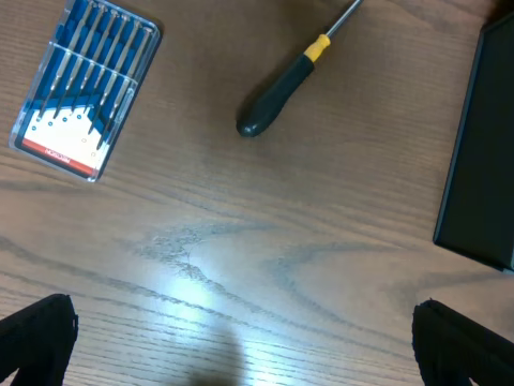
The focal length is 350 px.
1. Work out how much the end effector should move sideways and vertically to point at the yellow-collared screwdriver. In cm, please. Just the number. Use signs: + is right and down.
[1.2, -1.1]
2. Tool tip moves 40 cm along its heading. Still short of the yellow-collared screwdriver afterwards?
no
